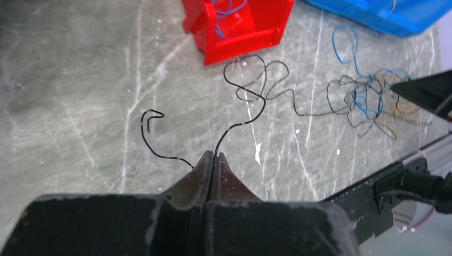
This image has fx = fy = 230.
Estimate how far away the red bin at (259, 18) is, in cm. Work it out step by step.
Actual size ~ 12.2 cm
Opposite edges: (191, 32), (283, 32)
Apparent size = 283 - 191 = 92 px
Distance from the camera = focal length * actual size / apparent size = 230 * 12.2 / 92 = 30.5 cm
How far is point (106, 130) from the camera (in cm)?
26.1
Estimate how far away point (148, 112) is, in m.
0.28
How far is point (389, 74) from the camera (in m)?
0.49
